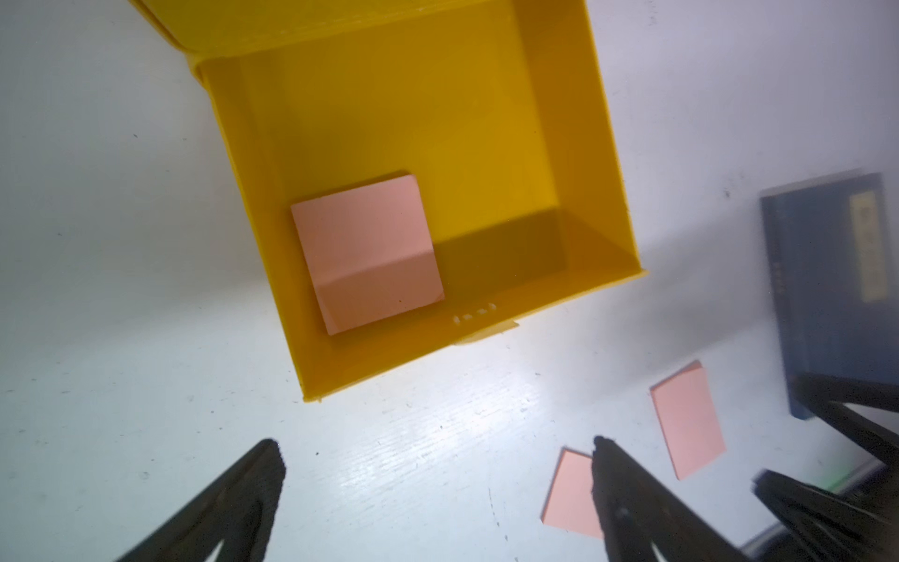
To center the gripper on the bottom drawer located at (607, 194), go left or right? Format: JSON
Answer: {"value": "right"}
